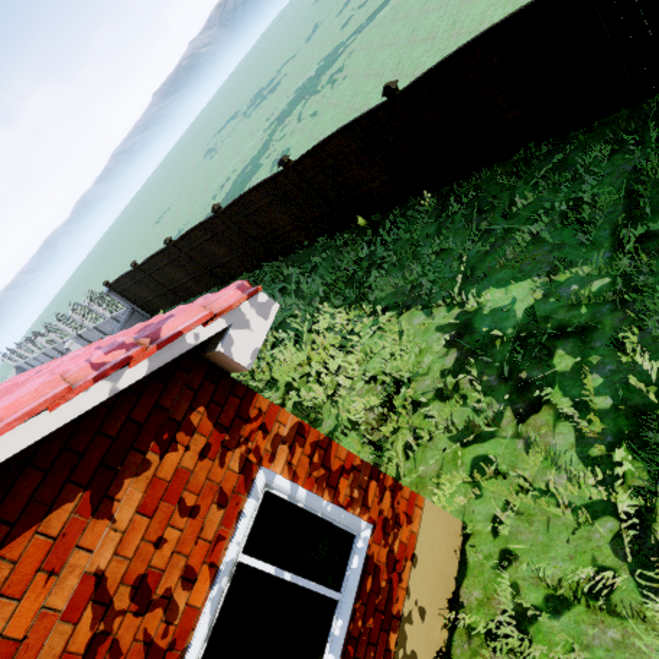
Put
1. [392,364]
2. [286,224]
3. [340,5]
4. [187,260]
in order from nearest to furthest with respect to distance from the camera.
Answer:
[392,364] < [286,224] < [187,260] < [340,5]

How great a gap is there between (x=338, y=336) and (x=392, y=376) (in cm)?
202

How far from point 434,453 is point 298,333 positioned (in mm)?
5209

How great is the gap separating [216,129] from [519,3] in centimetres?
4831

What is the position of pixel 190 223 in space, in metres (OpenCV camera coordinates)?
(-9.01, -6.95, 29.39)

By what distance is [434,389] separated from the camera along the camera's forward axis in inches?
273

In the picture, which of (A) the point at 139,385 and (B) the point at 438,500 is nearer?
(A) the point at 139,385

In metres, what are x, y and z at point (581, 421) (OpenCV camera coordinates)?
(2.77, 0.98, 5.17)

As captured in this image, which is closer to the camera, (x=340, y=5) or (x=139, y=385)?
(x=139, y=385)

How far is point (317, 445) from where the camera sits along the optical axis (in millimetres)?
4294

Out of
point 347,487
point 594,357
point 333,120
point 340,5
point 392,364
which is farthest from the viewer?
point 340,5

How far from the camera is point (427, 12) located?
1854 cm

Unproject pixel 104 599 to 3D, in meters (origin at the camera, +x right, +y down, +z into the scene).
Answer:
(-1.38, 1.63, 3.02)

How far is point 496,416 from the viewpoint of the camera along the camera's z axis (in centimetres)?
599

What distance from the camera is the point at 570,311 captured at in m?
6.03

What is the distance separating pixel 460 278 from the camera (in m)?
7.84

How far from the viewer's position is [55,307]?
64.2m

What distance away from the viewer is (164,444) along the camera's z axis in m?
3.38

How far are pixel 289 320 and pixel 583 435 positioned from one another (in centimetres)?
757

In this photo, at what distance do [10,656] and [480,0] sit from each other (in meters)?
19.1

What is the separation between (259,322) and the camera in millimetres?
3696

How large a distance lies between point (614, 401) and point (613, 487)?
92cm
